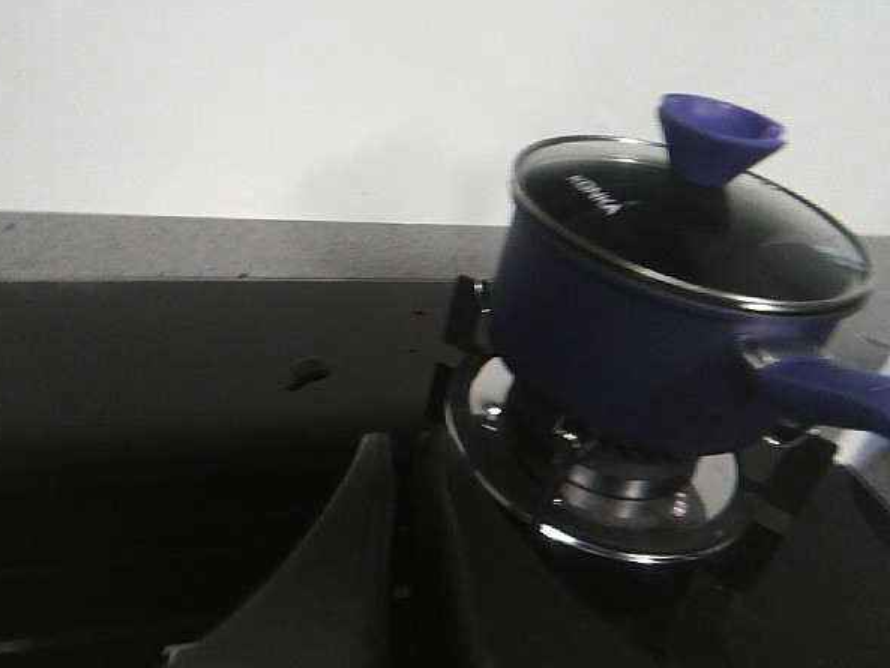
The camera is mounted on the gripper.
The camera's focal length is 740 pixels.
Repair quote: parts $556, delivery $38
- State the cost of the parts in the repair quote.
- The parts cost $556.
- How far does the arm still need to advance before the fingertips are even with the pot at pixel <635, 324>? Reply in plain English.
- The approach-axis offset between the TCP and the pot at pixel <635, 324> is 17.6 cm.
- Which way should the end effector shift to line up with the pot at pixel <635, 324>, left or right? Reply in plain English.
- In the photo, the pot at pixel <635, 324> is found to the right of the gripper.
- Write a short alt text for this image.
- A blue saucepan with a glass lid on a black gas stove.
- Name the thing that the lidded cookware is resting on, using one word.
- Stove
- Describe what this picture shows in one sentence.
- A dark blue pot with a glass lid and a purple-blue knob sits on a gas burner set in a black cooktop, with a pale wall behind it and dark gripper fingers in the foreground.
